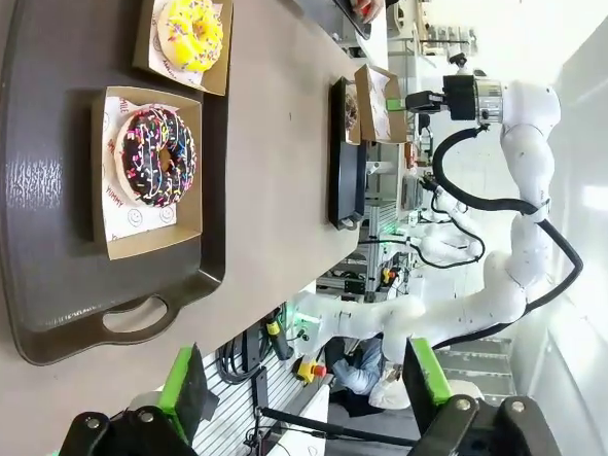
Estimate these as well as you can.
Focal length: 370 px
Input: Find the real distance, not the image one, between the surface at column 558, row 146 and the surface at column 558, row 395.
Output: 8.6 ft
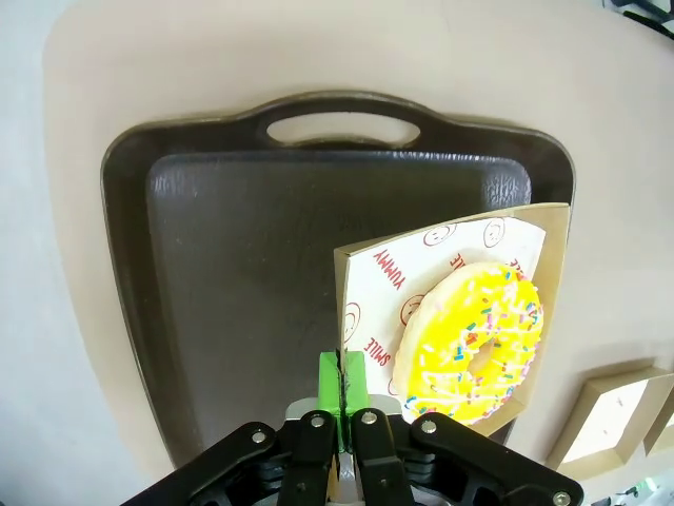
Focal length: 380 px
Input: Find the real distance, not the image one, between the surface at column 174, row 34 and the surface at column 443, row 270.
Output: 0.7 ft
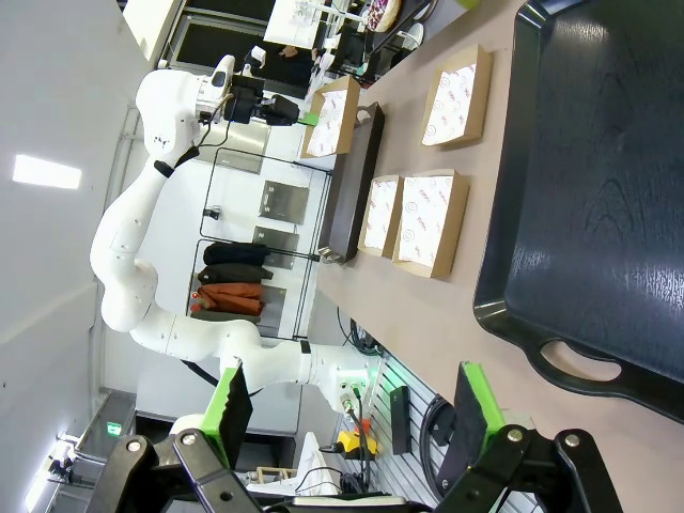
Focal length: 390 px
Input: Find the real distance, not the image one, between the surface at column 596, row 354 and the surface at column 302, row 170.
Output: 13.7 ft
